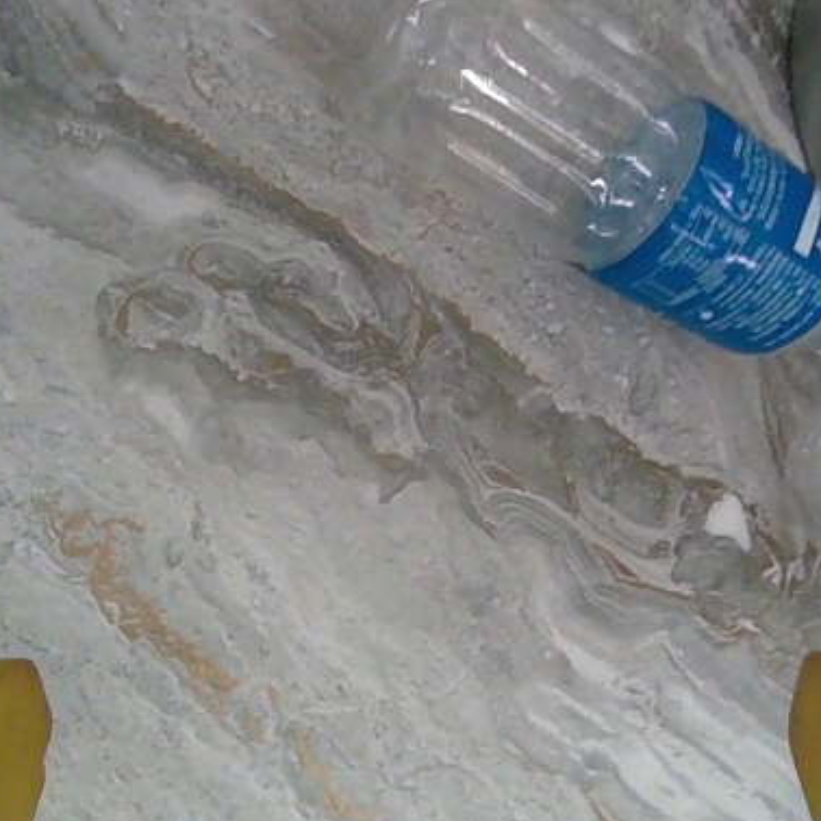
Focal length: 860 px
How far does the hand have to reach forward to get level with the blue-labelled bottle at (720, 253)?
The blue-labelled bottle at (720, 253): 0.182 metres.

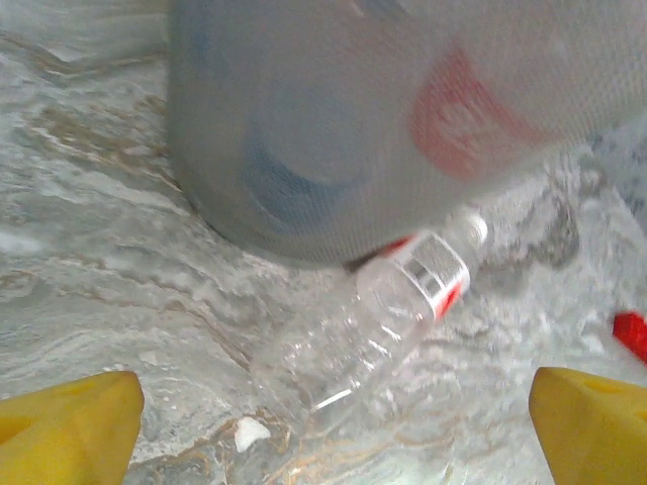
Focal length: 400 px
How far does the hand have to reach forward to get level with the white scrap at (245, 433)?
The white scrap at (245, 433): 0.097 metres.

